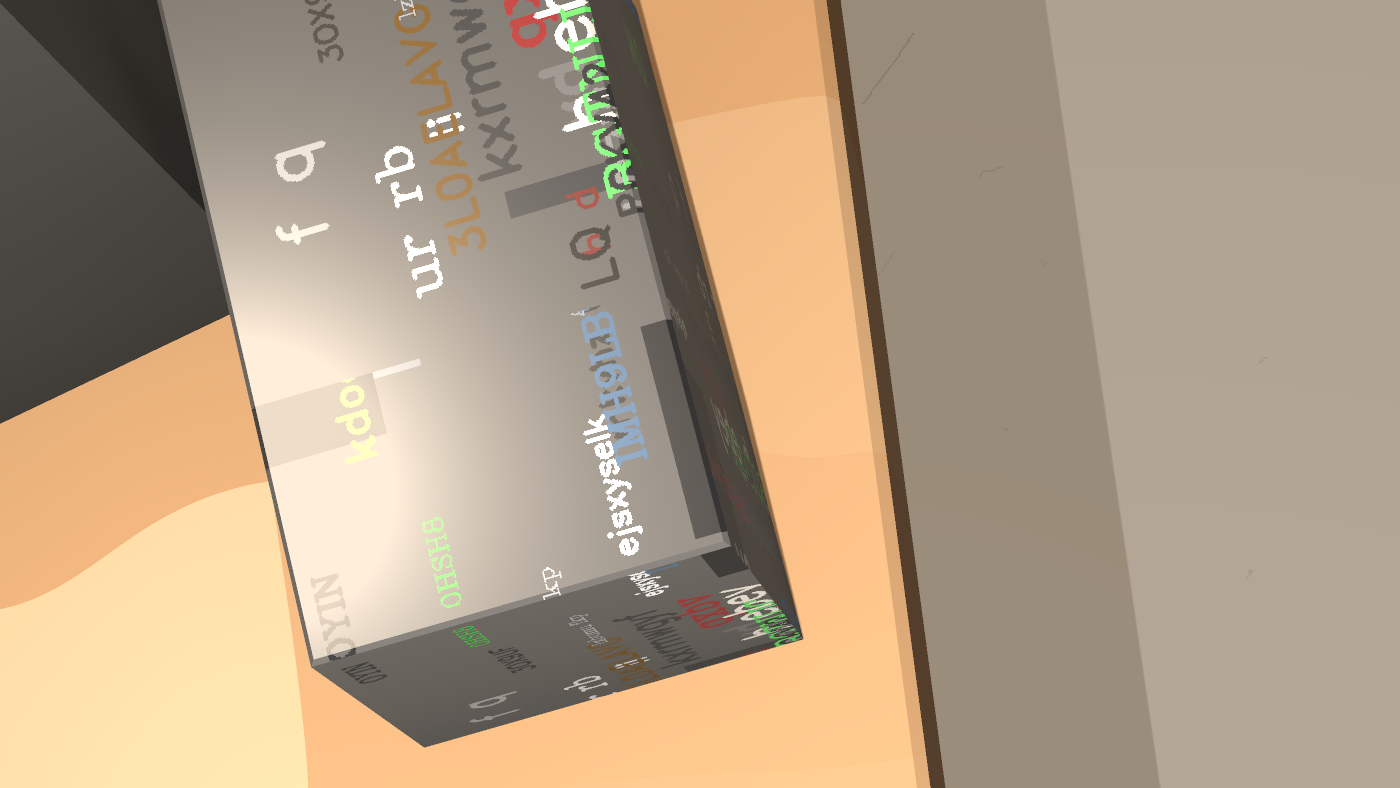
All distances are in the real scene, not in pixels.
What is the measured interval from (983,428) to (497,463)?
3.394 ft

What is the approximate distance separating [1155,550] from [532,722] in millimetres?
957

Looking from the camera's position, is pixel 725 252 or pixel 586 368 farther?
pixel 725 252

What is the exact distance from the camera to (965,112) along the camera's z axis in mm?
1697

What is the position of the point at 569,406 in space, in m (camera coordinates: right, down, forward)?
(-0.019, 0.002, 0.640)

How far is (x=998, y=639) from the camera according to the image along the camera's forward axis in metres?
1.65

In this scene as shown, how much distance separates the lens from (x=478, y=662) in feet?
2.17

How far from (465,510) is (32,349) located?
0.11 metres

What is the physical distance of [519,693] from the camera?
0.69 meters

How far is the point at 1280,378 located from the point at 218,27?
3.380 ft

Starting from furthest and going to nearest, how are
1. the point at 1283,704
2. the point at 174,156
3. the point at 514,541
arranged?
the point at 1283,704 → the point at 174,156 → the point at 514,541

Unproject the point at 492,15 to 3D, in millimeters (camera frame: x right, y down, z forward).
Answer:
(-32, -57, 658)

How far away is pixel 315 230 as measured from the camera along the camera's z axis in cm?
65.4

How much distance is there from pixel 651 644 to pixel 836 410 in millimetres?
57

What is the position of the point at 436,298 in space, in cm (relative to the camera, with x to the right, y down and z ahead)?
(-3.9, -1.4, 64.8)

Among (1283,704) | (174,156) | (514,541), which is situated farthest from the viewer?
(1283,704)

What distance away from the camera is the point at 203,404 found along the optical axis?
73.0cm

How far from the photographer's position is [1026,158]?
5.540ft

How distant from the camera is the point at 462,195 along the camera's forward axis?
2.137 feet

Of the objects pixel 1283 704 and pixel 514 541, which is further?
pixel 1283 704

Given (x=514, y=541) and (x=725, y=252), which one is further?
(x=725, y=252)

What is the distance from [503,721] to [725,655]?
3.8cm

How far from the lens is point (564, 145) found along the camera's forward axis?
65.0 centimetres
